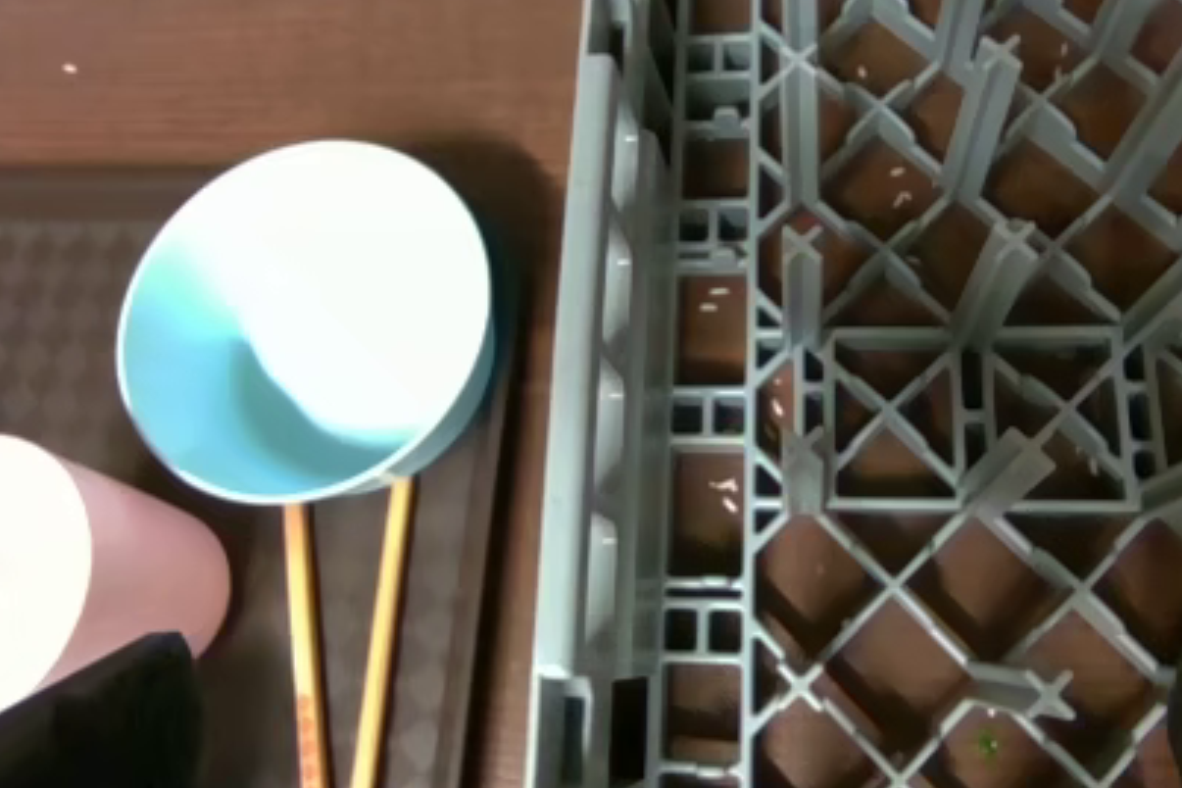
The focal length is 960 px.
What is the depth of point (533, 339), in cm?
33.9
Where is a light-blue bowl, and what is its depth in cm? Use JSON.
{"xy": [307, 307], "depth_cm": 33.8}
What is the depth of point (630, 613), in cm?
26.1
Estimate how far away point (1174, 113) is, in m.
0.267
